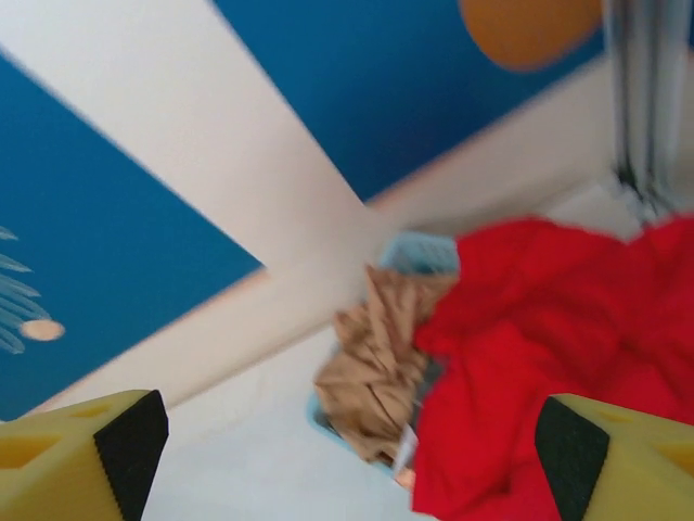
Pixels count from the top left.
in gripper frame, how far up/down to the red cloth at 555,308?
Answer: Down 8.1 centimeters
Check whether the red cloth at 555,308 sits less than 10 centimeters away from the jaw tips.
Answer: No
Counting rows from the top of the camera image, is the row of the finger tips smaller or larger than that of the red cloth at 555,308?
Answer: Larger
